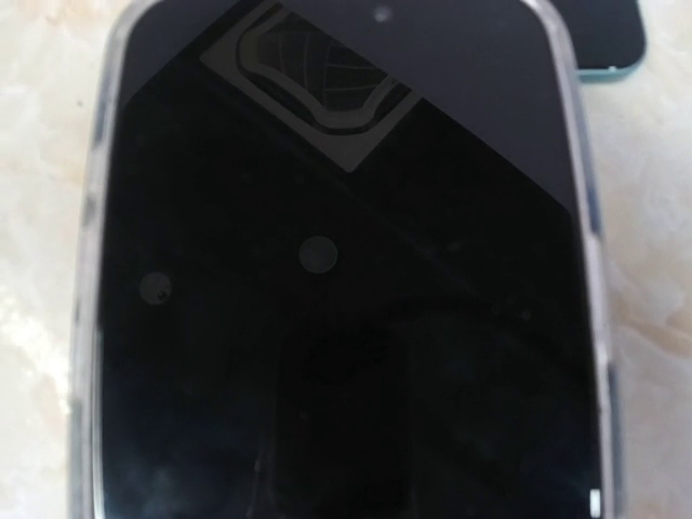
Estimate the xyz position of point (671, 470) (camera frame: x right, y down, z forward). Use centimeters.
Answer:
(8.5, 5.4, 12.4)

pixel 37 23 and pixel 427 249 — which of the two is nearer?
pixel 427 249

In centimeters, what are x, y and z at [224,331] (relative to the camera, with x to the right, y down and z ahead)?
(-1.9, 1.2, 8.8)

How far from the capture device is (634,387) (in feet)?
0.422

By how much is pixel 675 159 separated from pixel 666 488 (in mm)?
89

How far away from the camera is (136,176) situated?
95mm

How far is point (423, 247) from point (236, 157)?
0.036 meters

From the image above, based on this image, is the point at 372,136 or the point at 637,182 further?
the point at 637,182

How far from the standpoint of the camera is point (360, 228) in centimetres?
9.2

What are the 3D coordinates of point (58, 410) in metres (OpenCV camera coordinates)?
(-0.074, 0.039, 0.132)

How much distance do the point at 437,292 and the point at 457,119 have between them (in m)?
0.032

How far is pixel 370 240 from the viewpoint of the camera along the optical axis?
0.092m

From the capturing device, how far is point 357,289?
3.56 inches

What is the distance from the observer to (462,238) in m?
0.092

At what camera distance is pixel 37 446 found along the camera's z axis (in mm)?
131

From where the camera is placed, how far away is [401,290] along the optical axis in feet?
0.297

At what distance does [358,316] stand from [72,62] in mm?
124

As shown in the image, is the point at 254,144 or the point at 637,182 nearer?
the point at 254,144

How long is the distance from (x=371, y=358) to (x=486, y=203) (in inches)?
1.29

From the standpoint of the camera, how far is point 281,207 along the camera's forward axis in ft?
0.302
